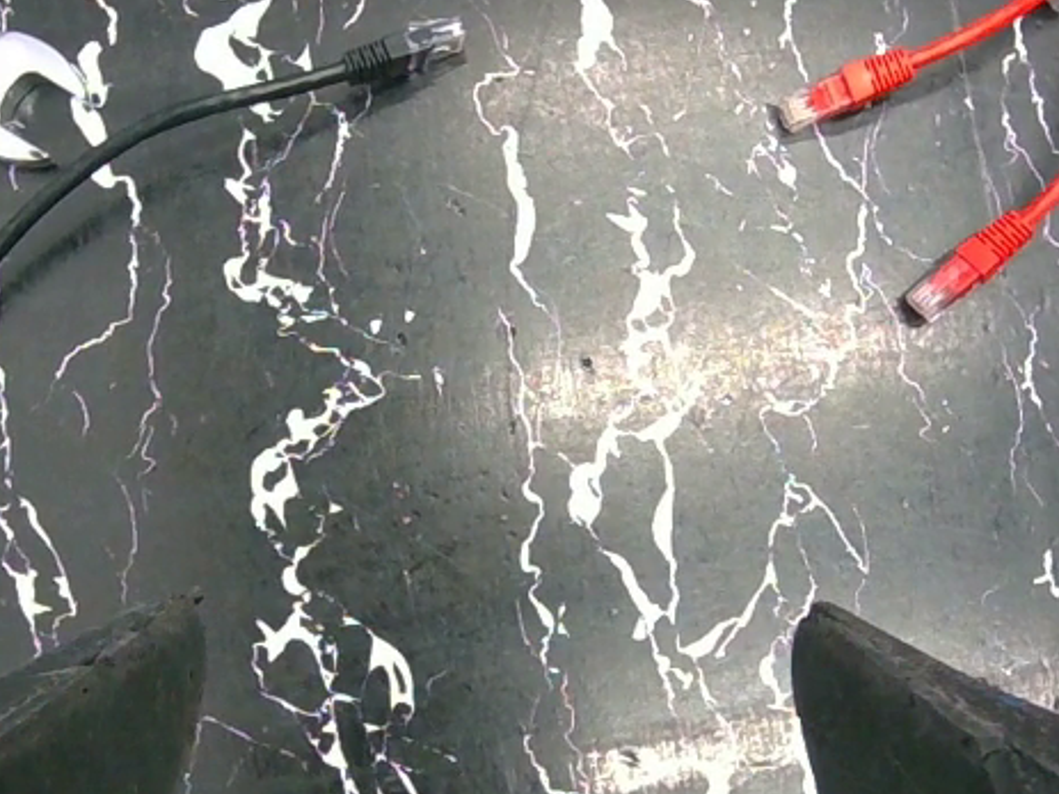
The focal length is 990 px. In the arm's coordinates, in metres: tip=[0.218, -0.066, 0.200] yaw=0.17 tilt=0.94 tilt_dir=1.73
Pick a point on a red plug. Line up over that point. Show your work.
Red plug: at (874, 74)
Going straight down, the gripper lands at: (499, 579)
Error right in the picture ≈ 0.126 m
Error up in the picture ≈ 0.168 m
Picture right, in the arm's axes = (cos(yaw), sin(yaw)) = (cos(0.17), sin(0.17)) = (0.986, 0.169)
Picture up, in the arm's axes = (-sin(yaw), cos(yaw)) = (-0.169, 0.986)
Move = error right × picture right + error up × picture up = 0.126 × (0.986, 0.169) + 0.168 × (-0.169, 0.986) = (0.096, 0.187) m
Target = tip + move = (0.218, -0.066) + (0.096, 0.187) = (0.314, 0.121) m
Length of the move = √(0.096² + 0.187²) = 0.210 m
Lined up already (within 0.02 m)? 0.210 ≥ 0.02, so no
